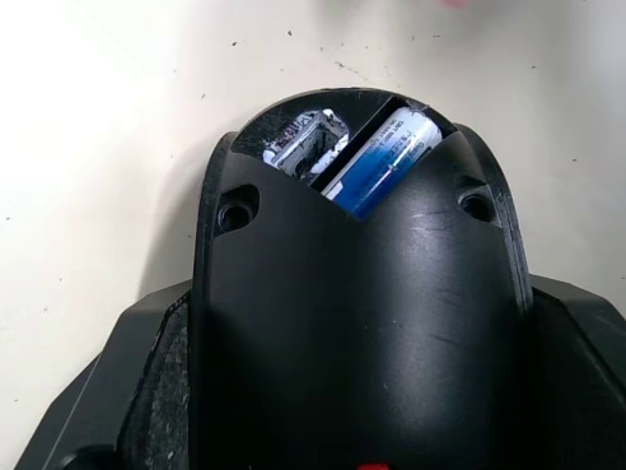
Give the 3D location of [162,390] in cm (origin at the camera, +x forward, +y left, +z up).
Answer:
(6.8, 2.1, -2.1)

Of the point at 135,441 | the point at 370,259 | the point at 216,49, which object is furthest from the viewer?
the point at 216,49

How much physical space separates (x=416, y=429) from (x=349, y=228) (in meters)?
0.034

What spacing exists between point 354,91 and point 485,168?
30 millimetres

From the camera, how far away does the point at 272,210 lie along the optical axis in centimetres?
8.9

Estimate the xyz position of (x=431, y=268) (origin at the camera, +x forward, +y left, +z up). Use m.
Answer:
(0.085, -0.020, -0.006)

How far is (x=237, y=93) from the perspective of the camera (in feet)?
0.389

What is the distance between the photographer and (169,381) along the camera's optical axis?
71 mm

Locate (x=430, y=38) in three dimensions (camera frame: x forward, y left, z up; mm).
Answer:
(127, -30, 50)

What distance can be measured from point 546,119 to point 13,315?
0.128 m

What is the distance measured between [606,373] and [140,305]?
0.068 metres

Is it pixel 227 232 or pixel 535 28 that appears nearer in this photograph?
pixel 227 232

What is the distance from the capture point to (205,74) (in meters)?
0.120

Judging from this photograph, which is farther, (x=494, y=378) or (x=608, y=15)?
(x=608, y=15)

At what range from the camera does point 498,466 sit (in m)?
0.075

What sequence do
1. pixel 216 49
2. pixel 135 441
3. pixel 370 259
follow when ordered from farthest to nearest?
1. pixel 216 49
2. pixel 370 259
3. pixel 135 441

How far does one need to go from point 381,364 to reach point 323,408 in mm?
11

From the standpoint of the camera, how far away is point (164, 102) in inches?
4.61

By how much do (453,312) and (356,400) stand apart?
22 millimetres

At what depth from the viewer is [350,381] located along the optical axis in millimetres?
77

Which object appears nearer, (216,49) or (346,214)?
(346,214)

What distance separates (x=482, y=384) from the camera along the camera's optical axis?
79 millimetres

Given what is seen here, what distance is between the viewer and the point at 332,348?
79mm
